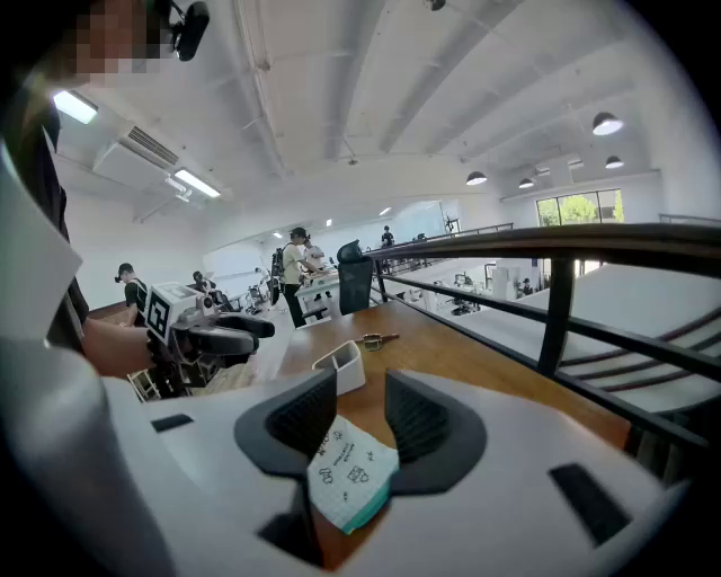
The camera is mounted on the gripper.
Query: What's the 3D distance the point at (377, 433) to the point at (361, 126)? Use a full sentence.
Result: The straight-line distance between the point at (377, 433) and the point at (361, 126) is 436 cm.
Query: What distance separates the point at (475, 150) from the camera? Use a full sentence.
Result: Relative to the camera, the point at (475, 150) sits at a depth of 352 cm.
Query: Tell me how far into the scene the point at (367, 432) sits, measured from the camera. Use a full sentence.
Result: The distance between the camera and the point at (367, 432) comes out to 26 cm.
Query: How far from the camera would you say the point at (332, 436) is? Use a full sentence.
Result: The depth of the point at (332, 436) is 23 cm.
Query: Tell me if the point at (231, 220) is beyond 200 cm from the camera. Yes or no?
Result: yes
